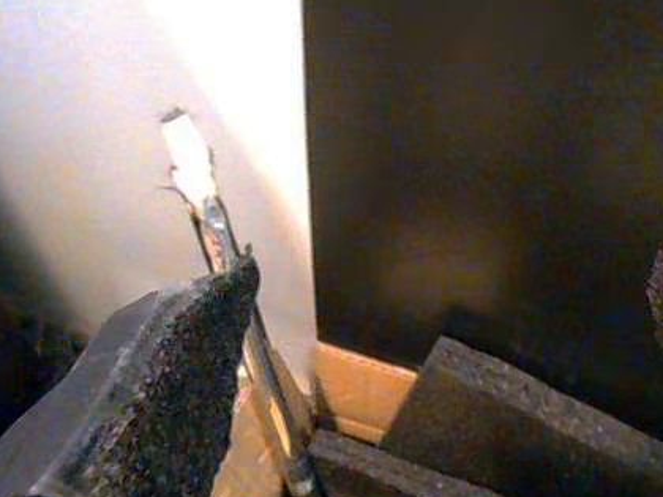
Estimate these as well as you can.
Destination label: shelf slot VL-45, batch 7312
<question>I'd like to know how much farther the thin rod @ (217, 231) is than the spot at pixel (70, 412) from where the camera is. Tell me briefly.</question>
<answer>Around 29.3 cm, I think.</answer>
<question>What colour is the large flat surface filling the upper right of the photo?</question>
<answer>It is black or very dark brown.</answer>
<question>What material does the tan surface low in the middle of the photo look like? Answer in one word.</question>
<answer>cardboard</answer>
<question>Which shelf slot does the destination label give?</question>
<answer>VL-45</answer>
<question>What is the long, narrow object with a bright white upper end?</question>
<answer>a thin stick, like a paintbrush</answer>
